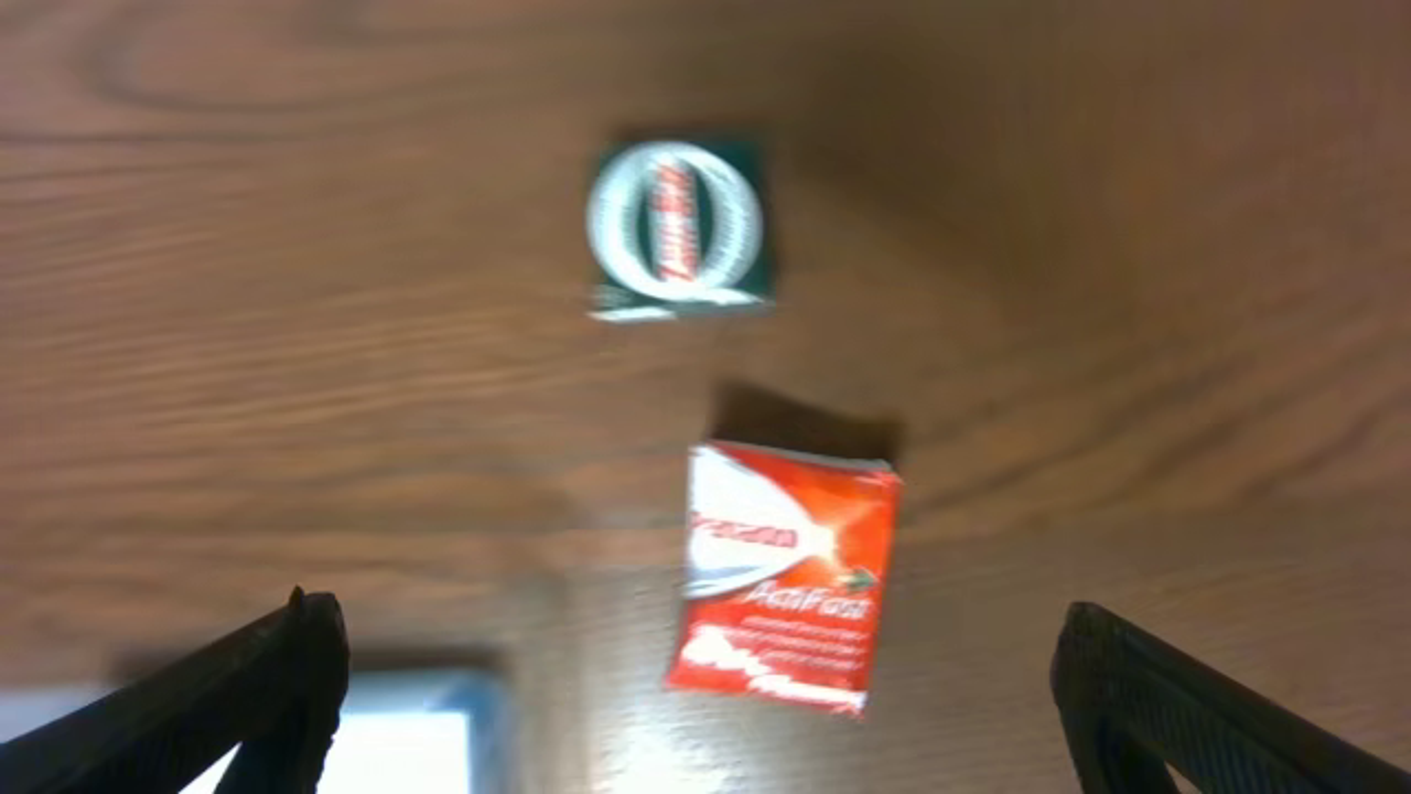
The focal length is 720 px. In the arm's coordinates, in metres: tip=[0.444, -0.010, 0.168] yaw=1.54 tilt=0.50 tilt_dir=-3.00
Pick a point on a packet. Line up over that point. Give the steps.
Packet: pixel (790, 508)
Spot straight below the gripper: (742, 527)
Gap right in the image ≈ 0.016 m
Gap up in the image ≈ 0.006 m
Image right, in the arm's axes = (cos(yaw), sin(yaw)) = (cos(1.54), sin(1.54)) = (0.031, 1.000)
Image up, in the arm's axes = (-sin(yaw), cos(yaw)) = (-1.000, 0.031)
Move = gap right × image right + gap up × image up = 0.016 × (0.031, 1.000) + 0.006 × (-1.000, 0.031) = (-0.006, 0.016) m
Target = tip + move = (0.444, -0.010) + (-0.006, 0.016) = (0.438, 0.006) m
Distance to move = √((-0.006)² + 0.016²) = 0.017 m
Lined up before the move (within 0.02 m)? 0.017 < 0.02, so yes
